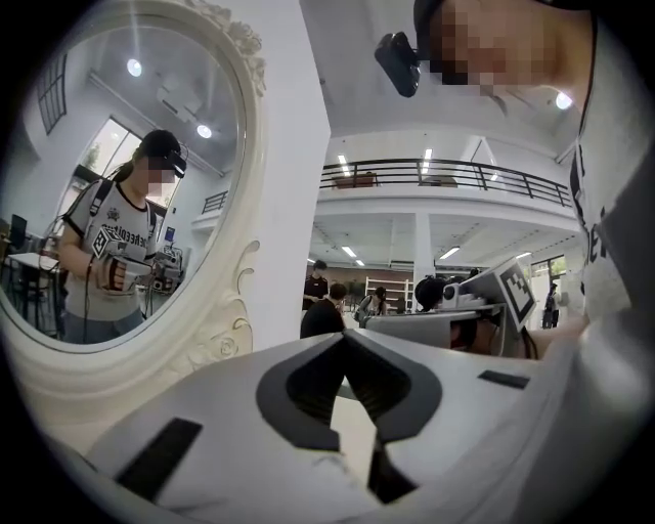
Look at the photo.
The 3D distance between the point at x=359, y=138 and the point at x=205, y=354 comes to 372 cm.
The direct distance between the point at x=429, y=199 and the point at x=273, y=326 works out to 259 cm.
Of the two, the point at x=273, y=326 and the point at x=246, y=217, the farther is the point at x=273, y=326.
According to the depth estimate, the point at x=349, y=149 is 294 cm from the camera.
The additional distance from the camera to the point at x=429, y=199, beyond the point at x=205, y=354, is 187 cm.
